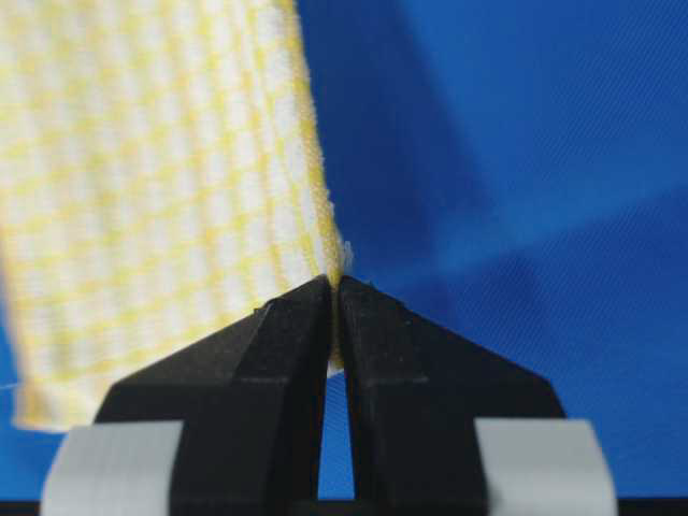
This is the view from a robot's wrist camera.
- Need depth of the spot at (x=325, y=38) from the camera. In inches, please.
- Maybe 9.1 inches.
- Report the depth value at the spot at (x=442, y=208). In inches, please.
- 8.8 inches or so.
- Find the distance between the spot at (x=541, y=112) and the camera. In inches, please.
- That's 8.8 inches.
- In this picture, how far from the camera is the spot at (x=475, y=200) (inches)?
- Close to 8.8 inches.
- is the spot at (x=195, y=360) more distant from the lens than the spot at (x=668, y=387)
- No
- From this vantage point, how far off is the spot at (x=343, y=220) (inches)?
- Depth: 8.9 inches.
